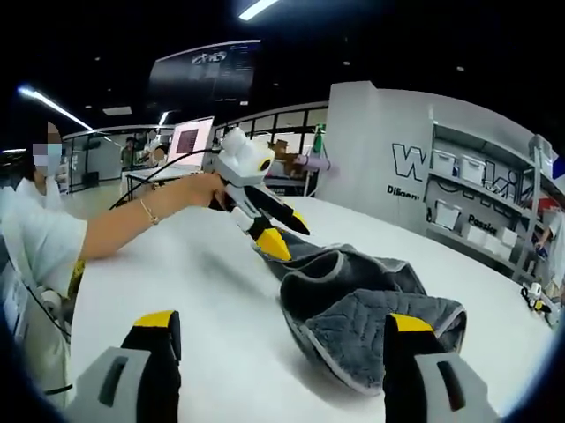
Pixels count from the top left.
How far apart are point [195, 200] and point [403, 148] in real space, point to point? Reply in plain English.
Around 2.694 metres.

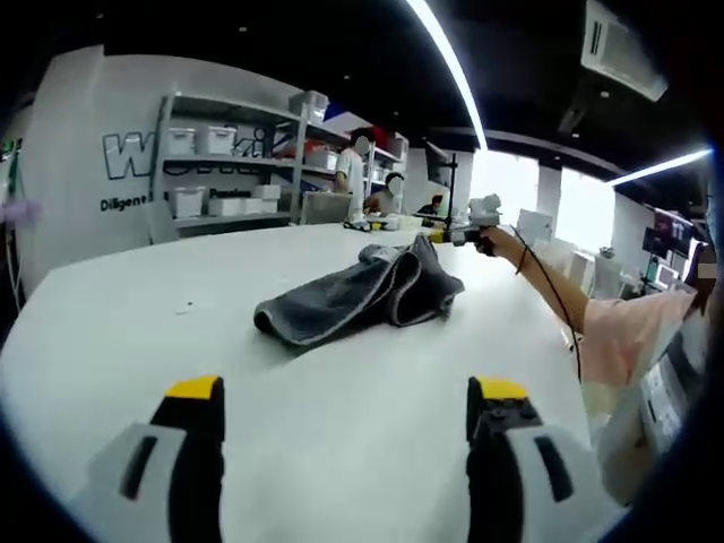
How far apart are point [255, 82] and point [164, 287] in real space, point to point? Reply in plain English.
Around 3.130 metres.

